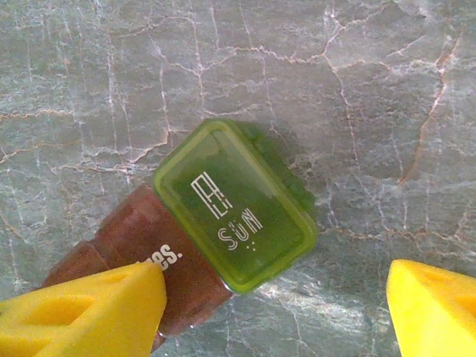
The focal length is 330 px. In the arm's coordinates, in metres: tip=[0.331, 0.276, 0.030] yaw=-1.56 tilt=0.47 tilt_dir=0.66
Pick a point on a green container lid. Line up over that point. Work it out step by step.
Green container lid: pixel (230, 191)
Spot straight below the gripper: (275, 275)
Gap right in the picture ≈ -0.008 m
Gap up in the picture ≈ 0.026 m
Picture right, in the arm's axes = (cos(yaw), sin(yaw)) = (cos(-1.56), sin(-1.56)) = (0.011, -1.000)
Picture up, in the arm's axes = (-sin(yaw), cos(yaw)) = (1.000, 0.011)
Move = gap right * picture right + gap up * picture up = -0.008 * (0.011, -1.000) + 0.026 * (1.000, 0.011) = (0.026, 0.008) m
Target = tip + move = (0.331, 0.276) + (0.026, 0.008) = (0.357, 0.284) m
Length of the move = sqrt(0.026^2 + 0.008^2) = 0.027 m
Lined up before moving (within 0.02 m)? 0.027 >= 0.02, so no
